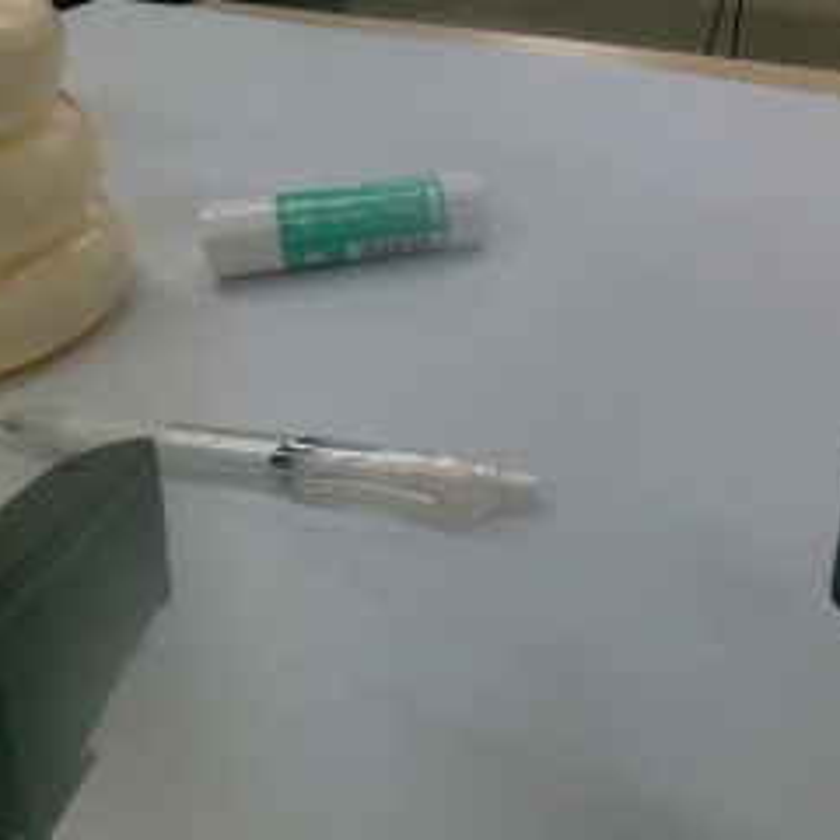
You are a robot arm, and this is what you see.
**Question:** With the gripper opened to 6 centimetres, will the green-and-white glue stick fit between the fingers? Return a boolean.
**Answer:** true

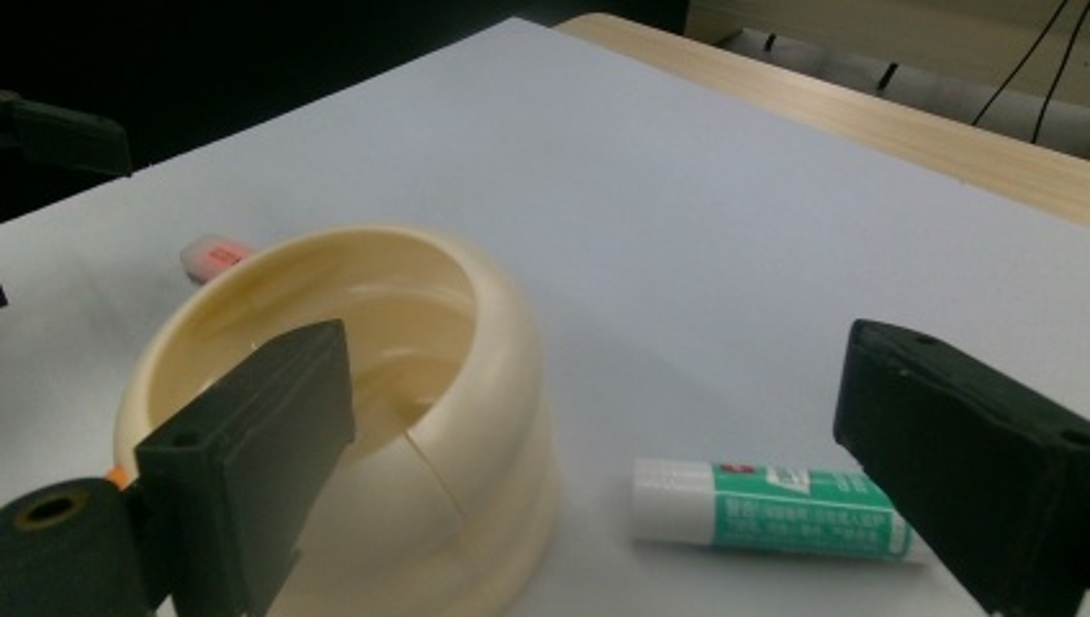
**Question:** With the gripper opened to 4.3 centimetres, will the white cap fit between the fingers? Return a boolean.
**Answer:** true

